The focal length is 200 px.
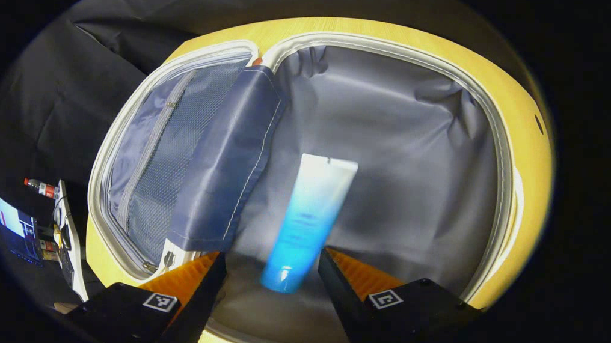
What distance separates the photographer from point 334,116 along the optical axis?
176 millimetres

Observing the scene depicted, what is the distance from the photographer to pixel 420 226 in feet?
0.459

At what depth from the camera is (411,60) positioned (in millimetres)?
126

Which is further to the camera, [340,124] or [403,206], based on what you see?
[340,124]

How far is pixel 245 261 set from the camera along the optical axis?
0.454 ft

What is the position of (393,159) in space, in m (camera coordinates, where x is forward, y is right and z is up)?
(0.161, 0.080, 0.012)

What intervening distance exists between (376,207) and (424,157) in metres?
0.072

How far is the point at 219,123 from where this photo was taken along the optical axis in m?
0.106

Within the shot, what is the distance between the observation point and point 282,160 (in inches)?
6.49

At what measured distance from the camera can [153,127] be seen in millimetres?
172

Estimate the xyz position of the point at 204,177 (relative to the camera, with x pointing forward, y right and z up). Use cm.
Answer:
(10.0, -5.9, -0.4)

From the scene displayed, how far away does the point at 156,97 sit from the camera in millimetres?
183

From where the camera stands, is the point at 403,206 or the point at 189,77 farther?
the point at 189,77

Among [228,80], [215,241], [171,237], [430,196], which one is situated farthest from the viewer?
[228,80]

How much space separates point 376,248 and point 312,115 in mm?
150

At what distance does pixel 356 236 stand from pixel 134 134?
0.294 m

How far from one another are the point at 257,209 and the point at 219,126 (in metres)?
0.084

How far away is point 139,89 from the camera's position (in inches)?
6.66

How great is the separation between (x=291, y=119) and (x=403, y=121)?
0.366 feet

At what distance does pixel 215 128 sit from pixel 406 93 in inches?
7.26

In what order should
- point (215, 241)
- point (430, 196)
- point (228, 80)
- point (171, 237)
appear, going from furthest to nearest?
1. point (228, 80)
2. point (430, 196)
3. point (215, 241)
4. point (171, 237)

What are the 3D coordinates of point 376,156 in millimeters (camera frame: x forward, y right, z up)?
(164, 65, 15)

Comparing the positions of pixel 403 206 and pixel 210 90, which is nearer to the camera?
pixel 403 206
